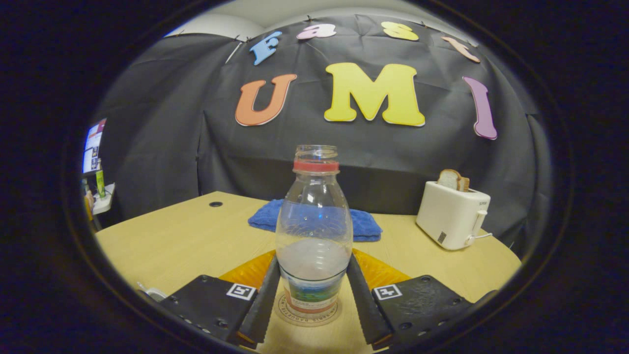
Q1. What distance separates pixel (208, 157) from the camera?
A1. approx. 743 millimetres

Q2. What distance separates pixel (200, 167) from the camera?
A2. approx. 751 millimetres

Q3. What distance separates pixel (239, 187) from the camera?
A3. approx. 700 millimetres

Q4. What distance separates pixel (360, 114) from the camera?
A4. approx. 487 millimetres

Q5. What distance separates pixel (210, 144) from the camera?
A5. approx. 733 millimetres

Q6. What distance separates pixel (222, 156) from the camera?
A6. approx. 703 millimetres

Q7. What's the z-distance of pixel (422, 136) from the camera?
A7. approx. 411 millimetres

